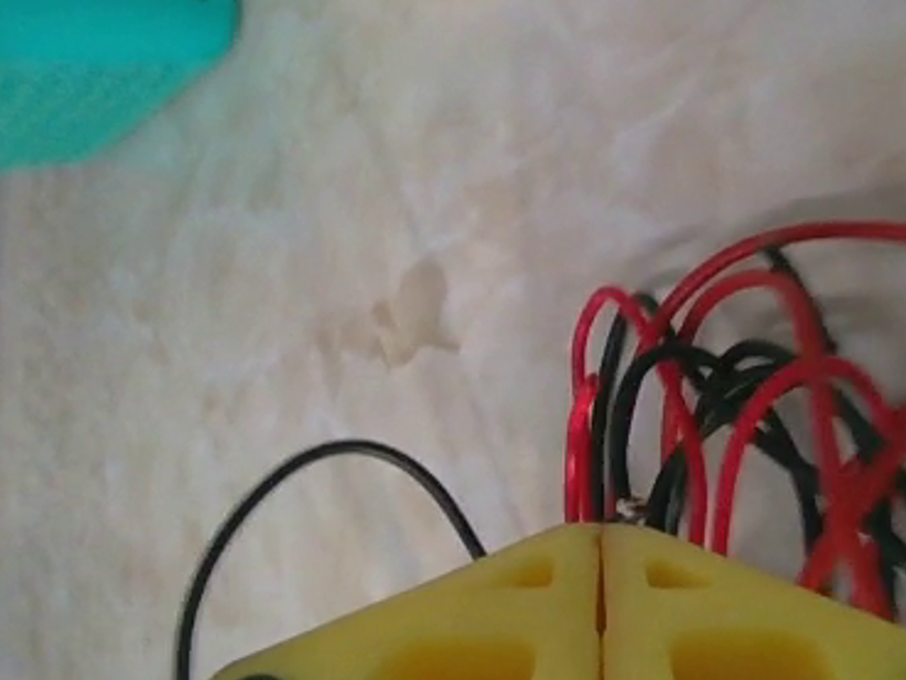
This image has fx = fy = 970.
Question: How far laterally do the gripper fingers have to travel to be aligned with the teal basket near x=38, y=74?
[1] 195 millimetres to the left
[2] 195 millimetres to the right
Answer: [1] 195 millimetres to the left

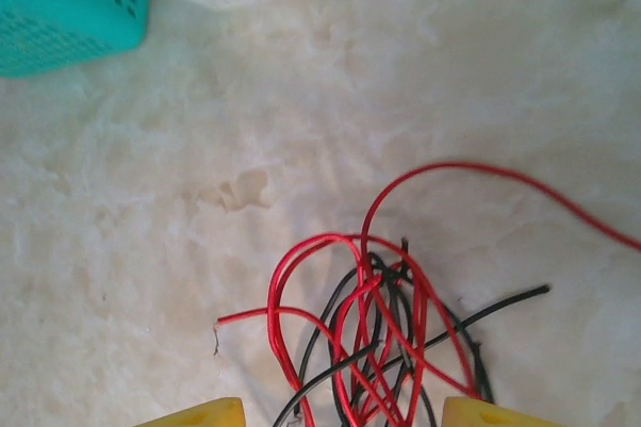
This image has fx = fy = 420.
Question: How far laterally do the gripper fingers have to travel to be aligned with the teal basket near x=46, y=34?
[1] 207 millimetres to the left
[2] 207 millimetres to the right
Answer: [1] 207 millimetres to the left

